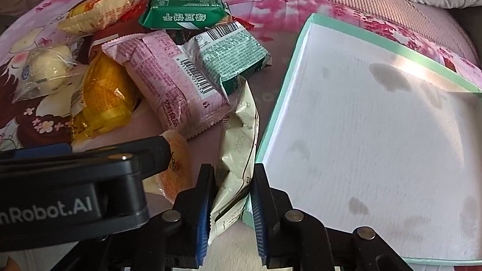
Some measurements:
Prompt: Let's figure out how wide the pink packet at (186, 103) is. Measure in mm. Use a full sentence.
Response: In reality, the pink packet at (186, 103) is 46 mm wide.

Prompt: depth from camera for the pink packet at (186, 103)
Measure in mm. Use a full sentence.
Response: Measured from the camera, the pink packet at (186, 103) is 166 mm away.

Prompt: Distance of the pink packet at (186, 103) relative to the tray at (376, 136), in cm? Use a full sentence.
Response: The Euclidean distance from the tray at (376, 136) to the pink packet at (186, 103) measures 16.2 cm.

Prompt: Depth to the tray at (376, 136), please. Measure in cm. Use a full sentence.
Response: From the lens, the tray at (376, 136) is about 18.1 cm away.

